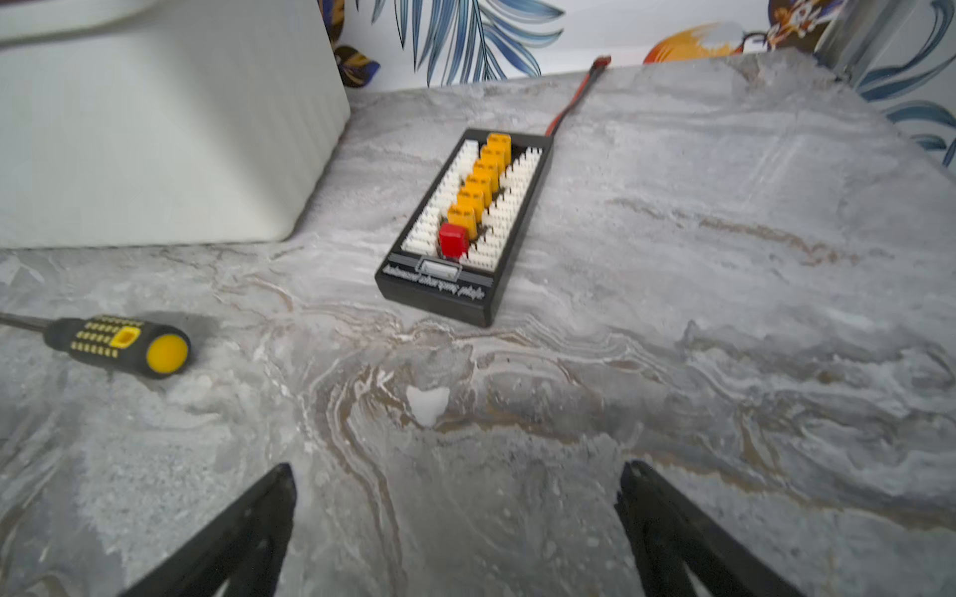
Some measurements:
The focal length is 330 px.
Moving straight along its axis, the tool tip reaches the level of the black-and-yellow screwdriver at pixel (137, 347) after 7.1 centimeters.
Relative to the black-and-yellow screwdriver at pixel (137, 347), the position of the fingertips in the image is lower.
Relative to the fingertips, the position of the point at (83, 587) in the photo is lower.
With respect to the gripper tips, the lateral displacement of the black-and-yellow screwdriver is 16.1 centimeters left.
